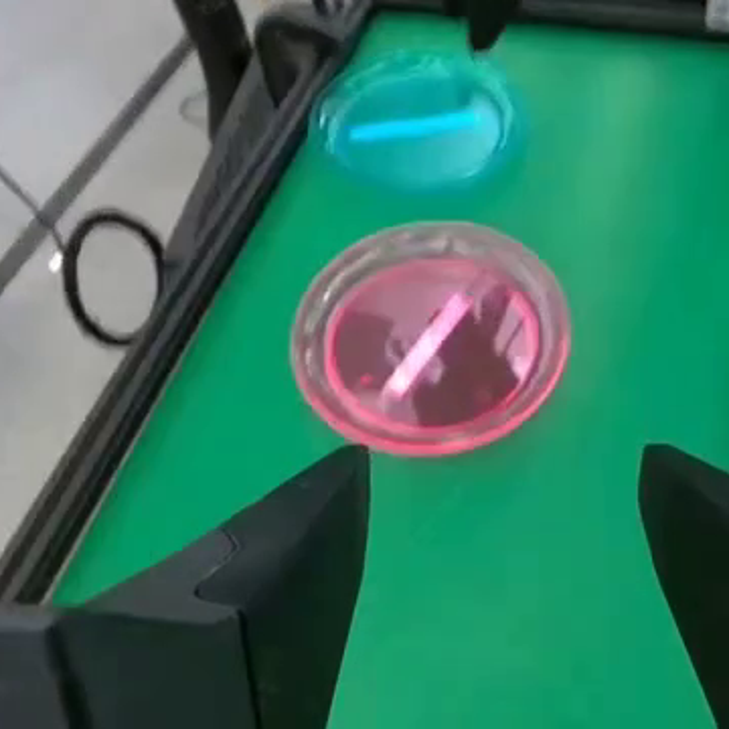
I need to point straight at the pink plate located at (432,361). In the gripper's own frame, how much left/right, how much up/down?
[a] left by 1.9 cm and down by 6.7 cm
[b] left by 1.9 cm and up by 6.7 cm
[a] left by 1.9 cm and down by 6.7 cm
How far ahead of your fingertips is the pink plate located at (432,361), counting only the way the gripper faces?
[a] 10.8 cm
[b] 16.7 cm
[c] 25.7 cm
[c] 25.7 cm
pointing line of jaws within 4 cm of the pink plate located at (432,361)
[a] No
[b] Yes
[a] No
